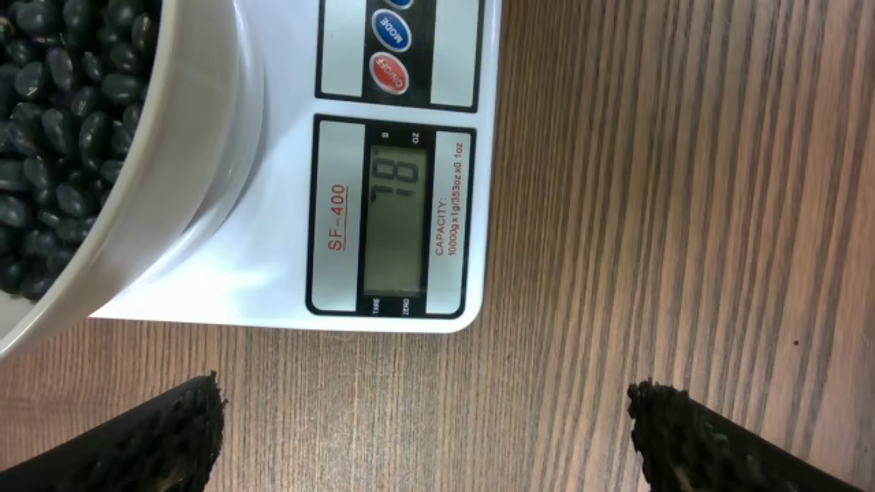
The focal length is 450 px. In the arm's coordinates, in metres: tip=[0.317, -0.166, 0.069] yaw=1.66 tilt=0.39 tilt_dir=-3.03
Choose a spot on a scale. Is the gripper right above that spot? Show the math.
Scale: at (345, 250)
Where the gripper would land: (438, 329)
Error right in the image ≈ -0.032 m
Error up in the image ≈ 0.029 m
Image right, in the arm's axes = (cos(yaw), sin(yaw)) = (cos(1.66), sin(1.66)) = (-0.089, 0.996)
Image up, in the arm's axes = (-sin(yaw), cos(yaw)) = (-0.996, -0.089)
Move = error right × image right + error up × image up = -0.032 × (-0.089, 0.996) + 0.029 × (-0.996, -0.089) = (-0.026, -0.034) m
Target = tip + move = (0.317, -0.166) + (-0.026, -0.034) = (0.291, -0.200) m
Length of the move = √((-0.026)² + (-0.034)²) = 0.043 m
Lined up (within 0.02 m)? 0.043 ≥ 0.02, so no
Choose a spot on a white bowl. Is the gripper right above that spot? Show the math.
White bowl: at (174, 164)
Where the gripper would land: (438, 329)
Error right in the image ≈ -0.048 m
Error up in the image ≈ 0.049 m
Image right, in the arm's axes = (cos(yaw), sin(yaw)) = (cos(1.66), sin(1.66)) = (-0.089, 0.996)
Image up, in the arm's axes = (-sin(yaw), cos(yaw)) = (-0.996, -0.089)
Move = error right × image right + error up × image up = -0.048 × (-0.089, 0.996) + 0.049 × (-0.996, -0.089) = (-0.045, -0.052) m
Target = tip + move = (0.317, -0.166) + (-0.045, -0.052) = (0.272, -0.218) m
Length of the move = √((-0.045)² + (-0.052)²) = 0.069 m
Lined up (within 0.02 m)? 0.069 ≥ 0.02, so no
